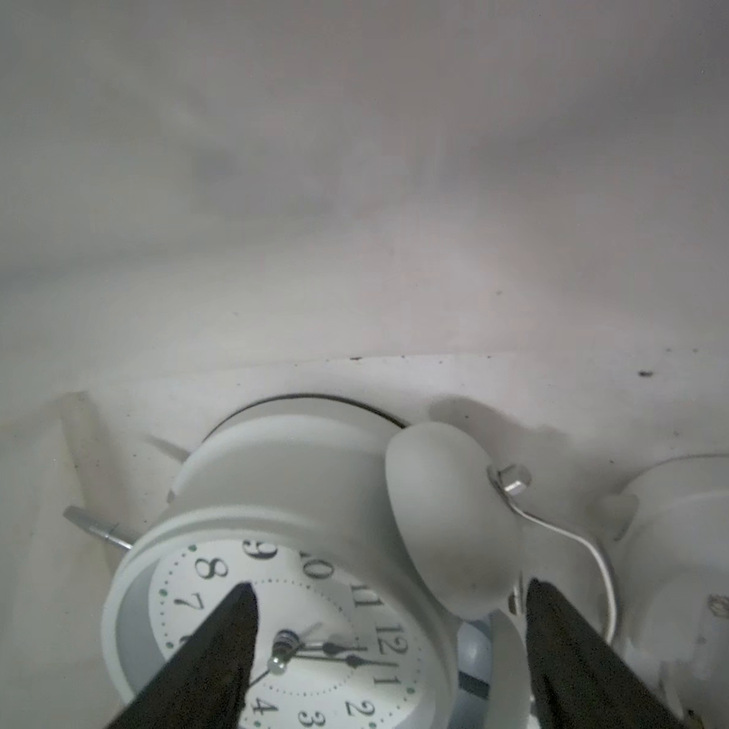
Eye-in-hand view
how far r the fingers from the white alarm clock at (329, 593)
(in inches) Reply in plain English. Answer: The white alarm clock at (329, 593) is 1.3 inches away.
